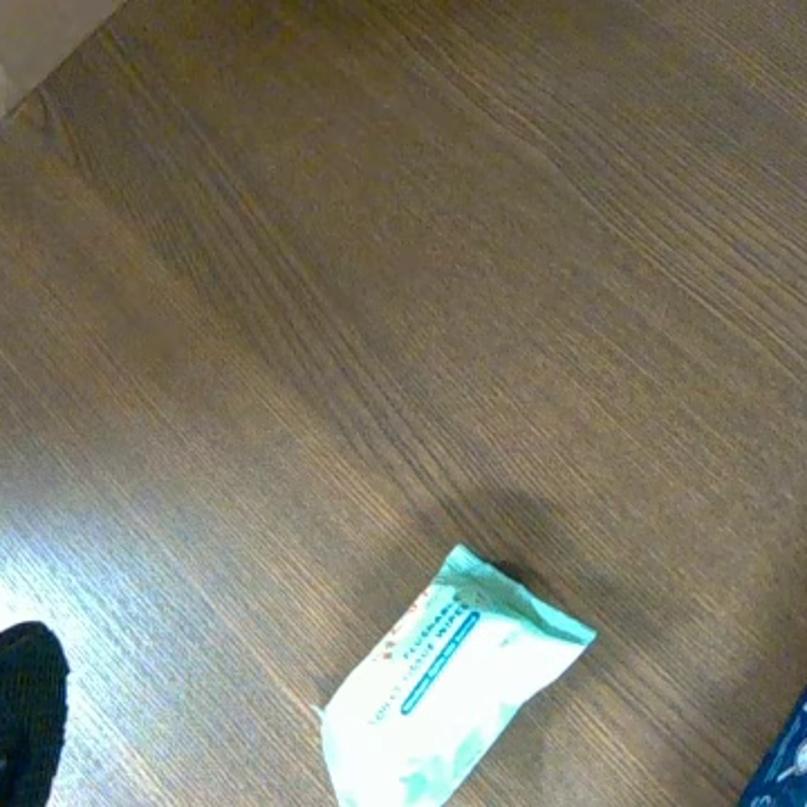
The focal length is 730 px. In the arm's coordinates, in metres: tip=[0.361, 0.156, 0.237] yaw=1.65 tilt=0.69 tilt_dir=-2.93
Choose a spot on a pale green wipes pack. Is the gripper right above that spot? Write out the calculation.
Pale green wipes pack: at (483, 642)
Where the gripper would land: (524, 602)
Gap right in the image ≈ -0.016 m
Gap up in the image ≈ -0.015 m
Image right, in the arm's axes = (cos(yaw), sin(yaw)) = (cos(1.65), sin(1.65)) = (-0.079, 0.997)
Image up, in the arm's axes = (-sin(yaw), cos(yaw)) = (-0.997, -0.079)
Move = gap right · image right + gap up · image up = -0.016 · (-0.079, 0.997) + (-0.015) · (-0.997, -0.079) = (0.016, -0.015) m
Goal = tip + move = (0.361, 0.156) + (0.016, -0.015) = (0.377, 0.141) m
Distance to move = √(0.016² + (-0.015)²) = 0.022 m
Lined up (within 0.02 m)? 0.022 ≥ 0.02, so no
